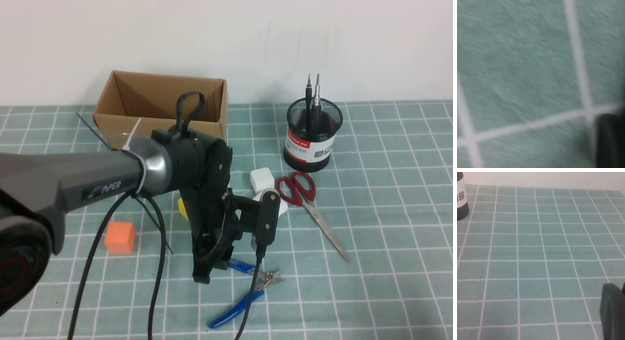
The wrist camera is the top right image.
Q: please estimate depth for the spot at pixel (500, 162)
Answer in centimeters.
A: 12.1 cm
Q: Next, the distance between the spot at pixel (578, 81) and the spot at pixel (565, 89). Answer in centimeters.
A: 0.5 cm
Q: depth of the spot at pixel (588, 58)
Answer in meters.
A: 0.114 m
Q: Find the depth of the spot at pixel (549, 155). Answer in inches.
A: 4.8 in
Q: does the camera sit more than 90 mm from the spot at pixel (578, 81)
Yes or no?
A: yes
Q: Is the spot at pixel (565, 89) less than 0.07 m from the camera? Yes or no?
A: no
